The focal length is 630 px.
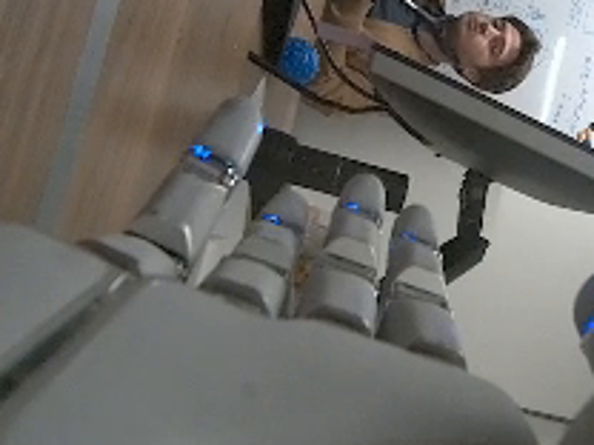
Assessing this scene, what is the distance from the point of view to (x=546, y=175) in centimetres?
60.5

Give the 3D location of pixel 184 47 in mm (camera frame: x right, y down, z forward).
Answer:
(-58, -91, 372)

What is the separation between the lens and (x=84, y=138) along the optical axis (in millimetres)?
283

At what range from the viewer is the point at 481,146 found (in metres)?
0.616

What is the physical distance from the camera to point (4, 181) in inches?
9.30

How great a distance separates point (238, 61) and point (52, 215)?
25.5 centimetres

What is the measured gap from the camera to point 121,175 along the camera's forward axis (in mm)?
335

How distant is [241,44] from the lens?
495 millimetres

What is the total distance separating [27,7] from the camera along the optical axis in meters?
0.216

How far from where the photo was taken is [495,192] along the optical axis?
2.247m

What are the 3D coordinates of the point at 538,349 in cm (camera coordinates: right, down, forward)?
(90.3, 44.2, 225.7)

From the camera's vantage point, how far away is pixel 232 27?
46.2cm

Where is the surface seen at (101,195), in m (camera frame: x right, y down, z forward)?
(-0.083, -0.013, 0.319)
